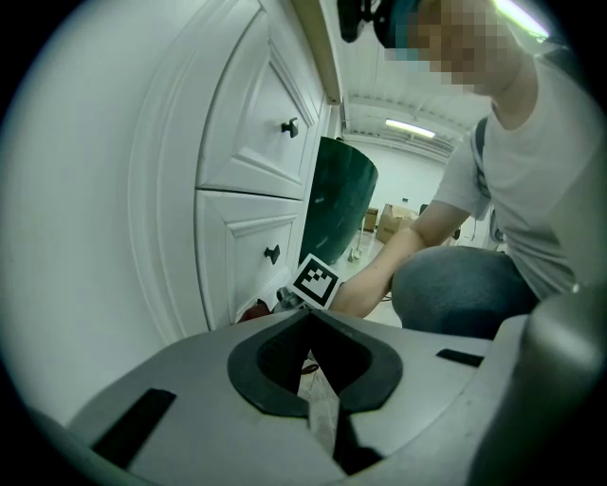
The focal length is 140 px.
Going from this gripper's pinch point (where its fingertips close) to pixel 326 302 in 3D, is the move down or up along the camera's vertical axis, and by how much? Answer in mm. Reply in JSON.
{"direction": "down", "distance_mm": 30}

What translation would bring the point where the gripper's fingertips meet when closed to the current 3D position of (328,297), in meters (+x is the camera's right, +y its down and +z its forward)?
(0.025, 0.025, 0.080)

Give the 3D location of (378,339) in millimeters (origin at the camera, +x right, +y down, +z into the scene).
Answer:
(39, 52, 62)

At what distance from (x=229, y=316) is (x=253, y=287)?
0.067 metres

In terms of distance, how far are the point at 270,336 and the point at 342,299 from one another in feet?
0.548

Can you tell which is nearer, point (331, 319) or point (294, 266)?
point (331, 319)

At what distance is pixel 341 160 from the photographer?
1.700 ft

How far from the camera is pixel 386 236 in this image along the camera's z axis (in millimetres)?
2182

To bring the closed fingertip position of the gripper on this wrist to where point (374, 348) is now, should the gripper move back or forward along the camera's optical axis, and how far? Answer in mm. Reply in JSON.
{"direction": "back", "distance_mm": 55}

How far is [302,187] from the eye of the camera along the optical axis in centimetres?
34.0

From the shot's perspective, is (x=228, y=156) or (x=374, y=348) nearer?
(x=374, y=348)

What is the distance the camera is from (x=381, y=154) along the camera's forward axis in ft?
11.073

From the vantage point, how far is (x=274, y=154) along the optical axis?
195mm

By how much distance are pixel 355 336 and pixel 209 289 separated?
0.139 meters

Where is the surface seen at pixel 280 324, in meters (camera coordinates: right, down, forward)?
(-0.016, 0.053, 0.083)

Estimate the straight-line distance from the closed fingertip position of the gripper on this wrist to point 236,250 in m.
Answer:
0.113

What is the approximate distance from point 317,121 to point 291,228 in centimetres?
28.1

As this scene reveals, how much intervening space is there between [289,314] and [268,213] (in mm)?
161

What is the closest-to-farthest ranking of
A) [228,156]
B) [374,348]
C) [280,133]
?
[374,348], [228,156], [280,133]

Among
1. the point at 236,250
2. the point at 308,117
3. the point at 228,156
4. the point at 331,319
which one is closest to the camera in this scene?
the point at 331,319

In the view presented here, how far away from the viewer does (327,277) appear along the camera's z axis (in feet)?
0.674

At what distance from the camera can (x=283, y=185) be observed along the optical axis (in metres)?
0.240

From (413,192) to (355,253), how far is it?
3.759 metres

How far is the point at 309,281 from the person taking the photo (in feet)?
0.640

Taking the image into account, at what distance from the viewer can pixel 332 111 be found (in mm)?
2395

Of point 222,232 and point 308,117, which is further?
point 308,117

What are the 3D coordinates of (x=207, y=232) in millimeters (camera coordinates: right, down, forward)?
(-87, -8, 113)
